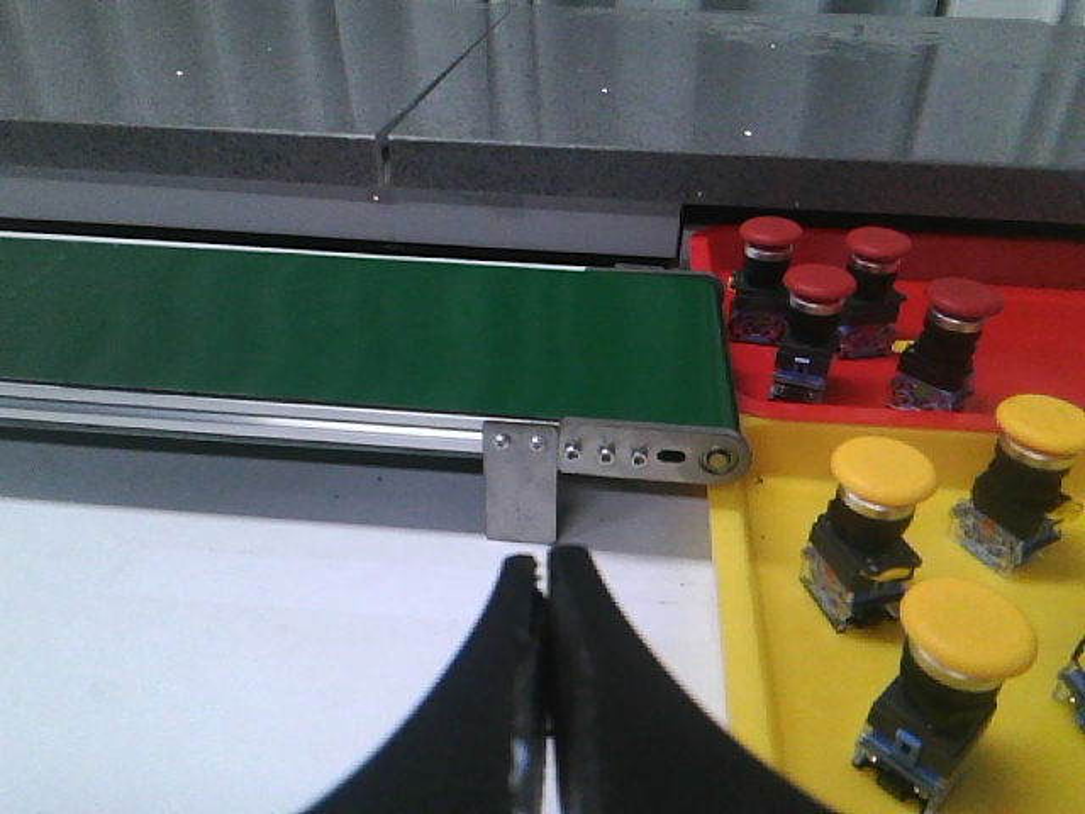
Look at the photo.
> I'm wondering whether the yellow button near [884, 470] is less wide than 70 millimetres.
Yes.
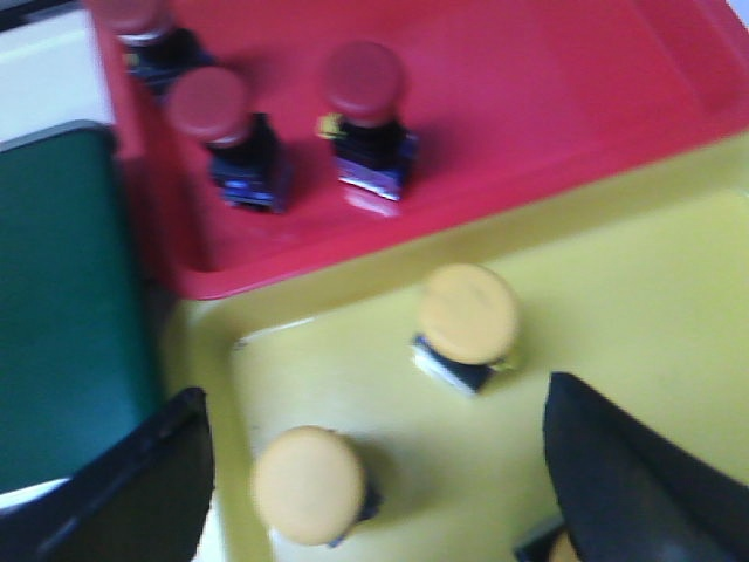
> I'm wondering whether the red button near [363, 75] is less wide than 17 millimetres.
No.
